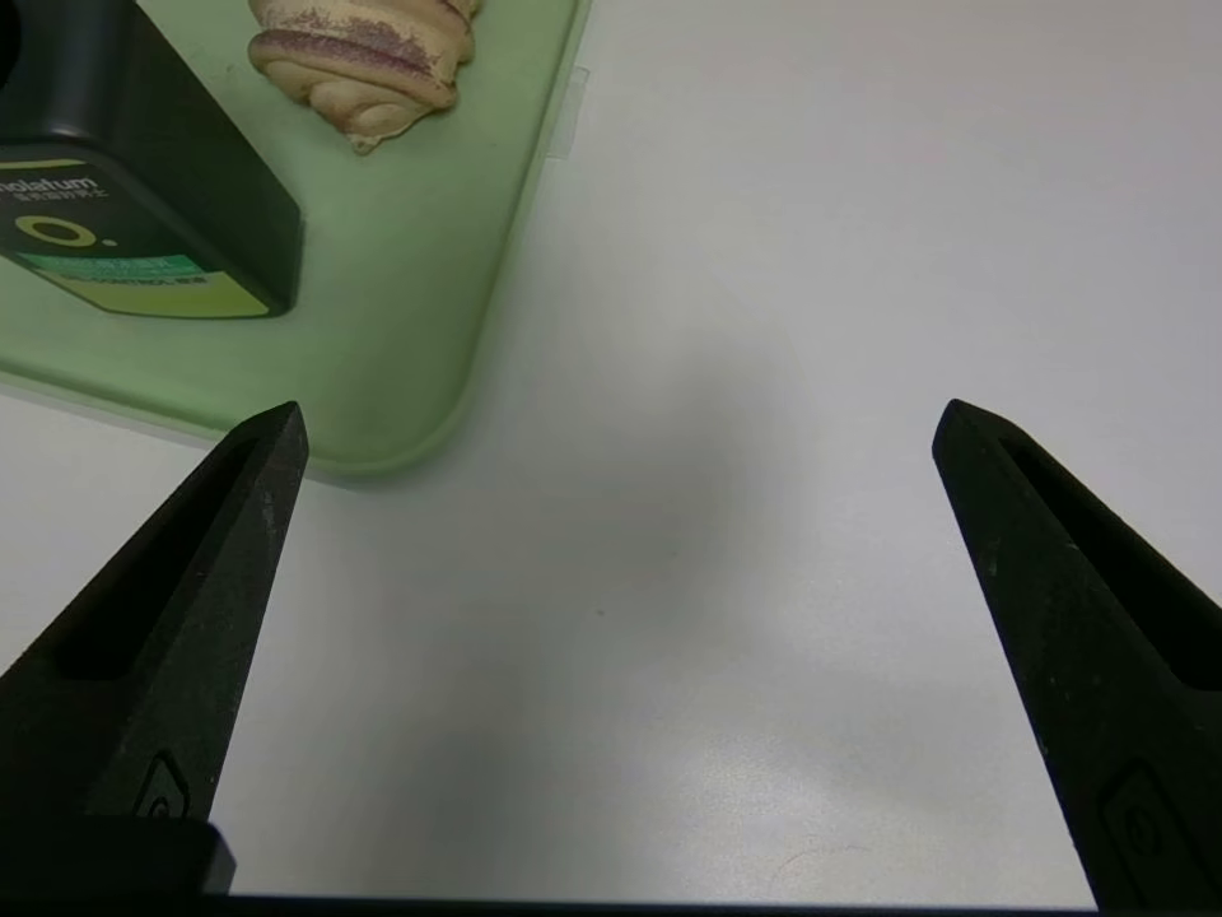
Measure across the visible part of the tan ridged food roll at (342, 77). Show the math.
Physical size ≈ 5.2 cm
Endpoints: (267, 77), (455, 77)
Size in the image = 455 - 267 = 188 px
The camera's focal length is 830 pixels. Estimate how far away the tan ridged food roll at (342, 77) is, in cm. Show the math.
Distance from the camera = focal length * physical size / size in the image = 830 * 5.2 / 188 = 23.0 cm
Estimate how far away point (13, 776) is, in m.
0.063
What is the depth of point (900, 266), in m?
0.235
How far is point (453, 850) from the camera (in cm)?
22.0
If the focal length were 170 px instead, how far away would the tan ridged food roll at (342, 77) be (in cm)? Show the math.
Distance from the camera = focal length * physical size / size in the image = 170 * 5.2 / 188 = 4.7 cm
